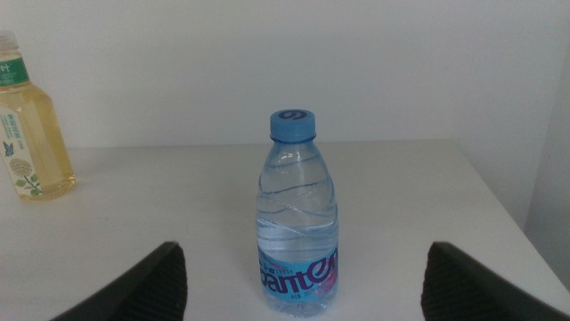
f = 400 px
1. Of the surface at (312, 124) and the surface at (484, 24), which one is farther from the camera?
the surface at (484, 24)
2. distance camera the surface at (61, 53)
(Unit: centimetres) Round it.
roughly 60 centimeters
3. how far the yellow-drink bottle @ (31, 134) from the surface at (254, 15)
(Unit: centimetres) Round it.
roughly 32 centimeters
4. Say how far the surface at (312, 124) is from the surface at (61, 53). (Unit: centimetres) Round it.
roughly 50 centimeters
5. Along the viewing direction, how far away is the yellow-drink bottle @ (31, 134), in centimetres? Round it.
roughly 49 centimeters
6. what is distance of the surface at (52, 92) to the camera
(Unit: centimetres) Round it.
roughly 63 centimeters
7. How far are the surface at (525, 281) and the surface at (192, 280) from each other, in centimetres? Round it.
roughly 29 centimeters
